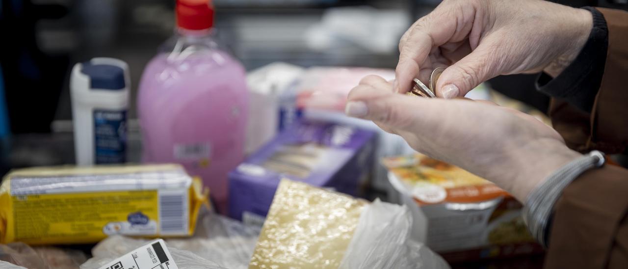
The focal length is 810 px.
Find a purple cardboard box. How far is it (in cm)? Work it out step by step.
Position in the image: (301, 164)
Edges: (230, 192), (373, 139)
Span in the image = √((373 - 230)² + (192 - 139)²) = 153 px
Physical span ≈ 16.3 cm
Distance from the camera = focal length · physical span / span in the image = 810 · 16.3 / 153 = 86.3 cm
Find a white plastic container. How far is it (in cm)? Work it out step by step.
Position in the image: (100, 110)
Edges: (98, 163), (101, 58)
Span in the image = √((101 - 98)² + (163 - 58)²) = 105 px
Physical span ≈ 10.9 cm
Distance from the camera = focal length · physical span / span in the image = 810 · 10.9 / 105 = 84.1 cm
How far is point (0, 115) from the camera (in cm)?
97.8
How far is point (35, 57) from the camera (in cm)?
107.9
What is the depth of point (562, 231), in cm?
60.4
